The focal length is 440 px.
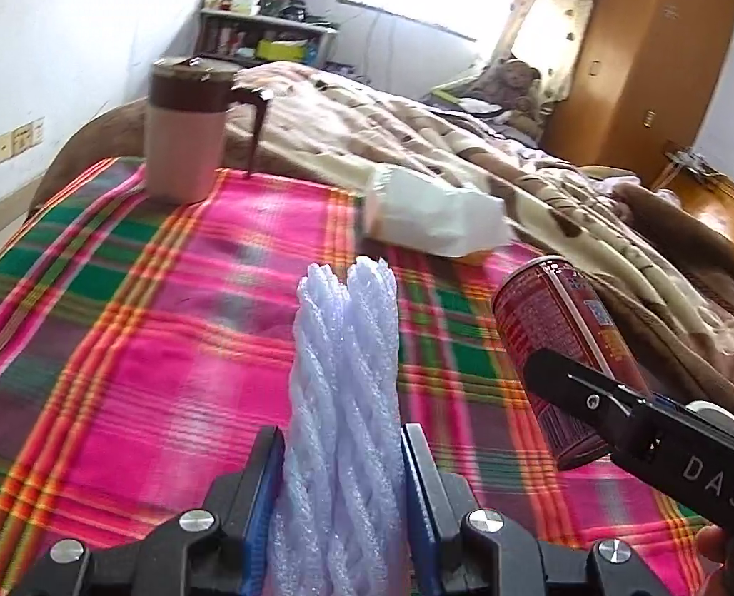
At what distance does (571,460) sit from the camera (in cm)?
15.3

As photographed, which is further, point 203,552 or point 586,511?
point 586,511

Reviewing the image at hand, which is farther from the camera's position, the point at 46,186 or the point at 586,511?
the point at 46,186

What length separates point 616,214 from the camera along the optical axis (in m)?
1.175

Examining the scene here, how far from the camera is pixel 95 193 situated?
0.353 meters

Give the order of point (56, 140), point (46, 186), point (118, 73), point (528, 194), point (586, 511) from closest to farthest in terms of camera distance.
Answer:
point (586, 511) → point (46, 186) → point (528, 194) → point (56, 140) → point (118, 73)

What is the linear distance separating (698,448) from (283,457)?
10.6 centimetres

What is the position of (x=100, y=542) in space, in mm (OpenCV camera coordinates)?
(-112, 102, 139)

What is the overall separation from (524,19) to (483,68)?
42.1 cm

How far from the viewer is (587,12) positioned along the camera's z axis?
6.540 ft

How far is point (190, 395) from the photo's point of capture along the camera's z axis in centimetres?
22.1

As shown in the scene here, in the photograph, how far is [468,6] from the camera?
2184 millimetres

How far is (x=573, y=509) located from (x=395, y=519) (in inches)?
8.06

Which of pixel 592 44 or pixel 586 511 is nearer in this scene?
pixel 586 511

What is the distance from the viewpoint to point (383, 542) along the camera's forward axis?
0.087 metres

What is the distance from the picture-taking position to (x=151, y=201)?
1.223 ft

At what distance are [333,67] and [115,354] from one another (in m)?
2.560

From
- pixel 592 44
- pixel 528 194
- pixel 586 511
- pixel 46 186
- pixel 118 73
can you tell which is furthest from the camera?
pixel 592 44

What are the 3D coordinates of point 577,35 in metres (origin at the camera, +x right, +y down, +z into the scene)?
(1.287, -1.594, 2.090)

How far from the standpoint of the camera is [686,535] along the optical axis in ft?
0.753

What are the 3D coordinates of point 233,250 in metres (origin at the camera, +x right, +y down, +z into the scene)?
(-0.107, -0.039, 0.344)

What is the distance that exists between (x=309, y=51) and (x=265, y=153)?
1800 mm

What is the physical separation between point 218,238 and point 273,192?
11.9cm
